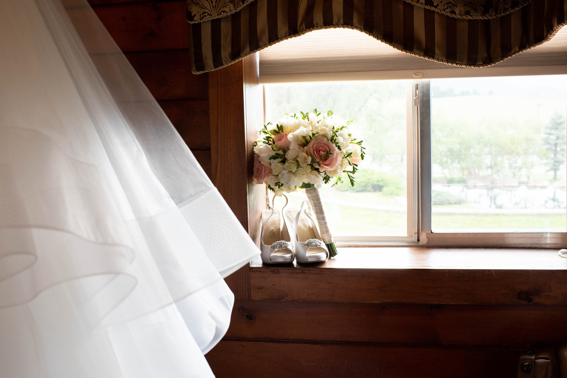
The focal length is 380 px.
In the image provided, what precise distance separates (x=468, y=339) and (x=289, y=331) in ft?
1.79

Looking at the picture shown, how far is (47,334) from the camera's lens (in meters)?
0.47

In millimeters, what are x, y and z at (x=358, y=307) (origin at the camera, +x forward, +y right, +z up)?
(1166, 231, -369)

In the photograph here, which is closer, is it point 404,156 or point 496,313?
point 496,313

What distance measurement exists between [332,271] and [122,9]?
1041 millimetres

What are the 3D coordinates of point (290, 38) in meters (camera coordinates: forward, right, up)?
(1.08, 0.02, 0.43)

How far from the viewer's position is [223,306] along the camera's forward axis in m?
0.69

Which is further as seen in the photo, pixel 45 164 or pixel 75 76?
pixel 75 76

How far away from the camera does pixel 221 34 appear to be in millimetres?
1080

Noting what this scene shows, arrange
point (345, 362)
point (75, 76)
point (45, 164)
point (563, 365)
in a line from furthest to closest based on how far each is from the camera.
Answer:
point (345, 362), point (563, 365), point (75, 76), point (45, 164)

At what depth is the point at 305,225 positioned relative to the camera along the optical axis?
1.23 m

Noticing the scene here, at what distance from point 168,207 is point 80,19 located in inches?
14.1

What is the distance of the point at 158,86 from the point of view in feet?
3.88

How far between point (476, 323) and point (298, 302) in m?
0.54

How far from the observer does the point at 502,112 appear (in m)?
1.32

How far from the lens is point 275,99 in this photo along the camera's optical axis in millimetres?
1406

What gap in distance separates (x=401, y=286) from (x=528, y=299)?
358 mm

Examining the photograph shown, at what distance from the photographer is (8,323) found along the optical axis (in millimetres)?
452

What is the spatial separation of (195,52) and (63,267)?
815 millimetres

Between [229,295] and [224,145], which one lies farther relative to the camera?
[224,145]

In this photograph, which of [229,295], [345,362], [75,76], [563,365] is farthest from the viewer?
[345,362]

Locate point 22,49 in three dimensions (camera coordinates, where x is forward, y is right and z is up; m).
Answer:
(0.50, -0.35, 0.19)

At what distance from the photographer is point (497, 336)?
3.68 feet
